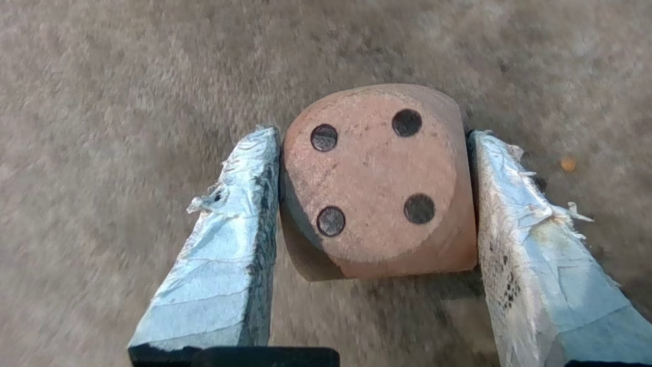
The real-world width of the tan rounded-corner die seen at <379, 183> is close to 5 centimetres.
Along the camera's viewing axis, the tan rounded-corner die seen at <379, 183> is 11 centimetres out.
